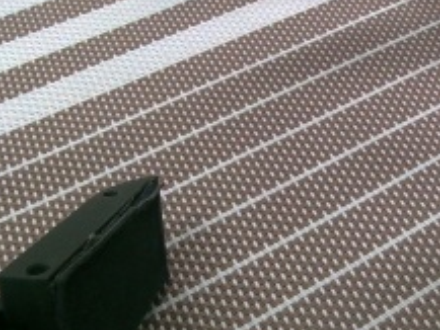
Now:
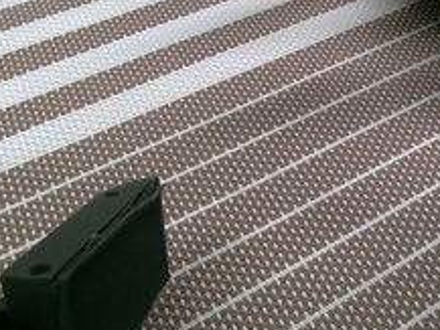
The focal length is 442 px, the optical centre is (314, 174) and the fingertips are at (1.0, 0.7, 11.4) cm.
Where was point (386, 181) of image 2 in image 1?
[402, 142]
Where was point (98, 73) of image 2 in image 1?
[114, 29]
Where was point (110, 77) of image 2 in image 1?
[126, 33]
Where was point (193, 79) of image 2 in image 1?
[213, 34]
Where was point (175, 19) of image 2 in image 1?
out of view
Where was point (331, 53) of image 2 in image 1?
[368, 2]
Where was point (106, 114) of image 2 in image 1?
[122, 70]
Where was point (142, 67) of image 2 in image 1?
[160, 23]
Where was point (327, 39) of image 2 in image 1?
out of view
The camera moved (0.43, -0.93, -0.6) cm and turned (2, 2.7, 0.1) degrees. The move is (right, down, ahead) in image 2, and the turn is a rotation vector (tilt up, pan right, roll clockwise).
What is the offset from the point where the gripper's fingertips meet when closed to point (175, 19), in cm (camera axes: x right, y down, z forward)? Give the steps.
Same point in image 1: out of view, so can't triangulate
Depth by eye ≈ 15.3 cm
Right of the camera = (x - centre x) * depth / focal length = (175 - 314) * 15.3 / 442 = -4.8 cm
Down from the camera = (y - centre y) * depth / focal length = (19 - 174) * 15.3 / 442 = -5.4 cm
From the fingertips = (right, down, depth) - fingertips = (-4.8, -5.4, 15.3) - (1.0, 0.7, 11.4) = (-5.8, -6.1, 3.9) cm
Between the fingers? no
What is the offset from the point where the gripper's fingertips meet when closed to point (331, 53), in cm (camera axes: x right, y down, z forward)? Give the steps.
Same point in image 1: (368, 2)
Lens distortion: small
Corrected for the turn = (368, 2) rotated by (-2, -2.7, -0.1) degrees = (346, 20)
Parallax in y = 20 - 53 = -33 px
Pixels from centre = 20 - 174 = -154 px
Depth = (focal length * move down - pixels from centre * move ahead) / parallax = (442 * (-0.93) - (-154) * (-0.6)) / (-33) = (-411.06 - 92.4) / (-33) = -503.46 / (-33) = 15.3 cm
Right of the camera = (x - centre x) * depth / focal length = (331 - 314) * 15.3 / 442 = 0.6 cm
Down from the camera = (y - centre y) * depth / focal length = (53 - 174) * 15.3 / 442 = -4.2 cm
From the fingertips = (right, down, depth) - fingertips = (0.6, -4.2, 15.3) - (1.0, 0.7, 11.4) = (-0.4, -4.9, 3.9) cm
Between the fingers? no
